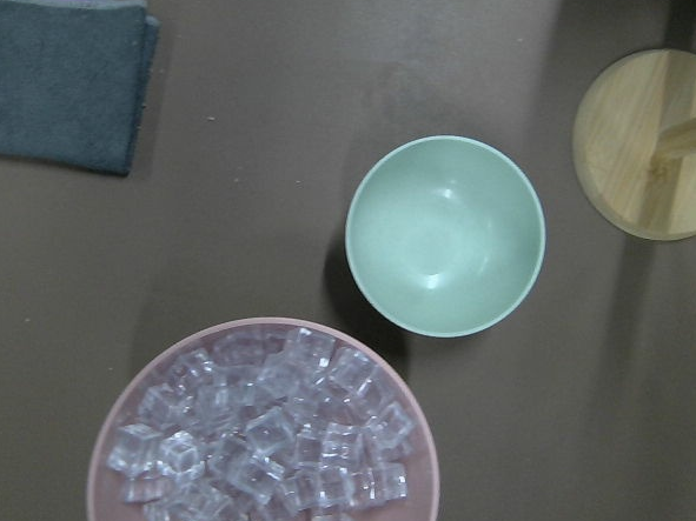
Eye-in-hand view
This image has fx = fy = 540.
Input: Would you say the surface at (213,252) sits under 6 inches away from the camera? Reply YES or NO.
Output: NO
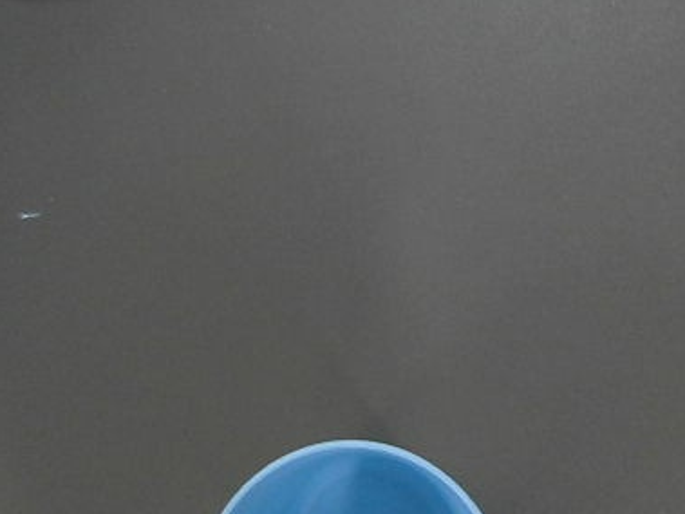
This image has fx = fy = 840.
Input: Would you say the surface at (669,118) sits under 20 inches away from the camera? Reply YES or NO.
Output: YES
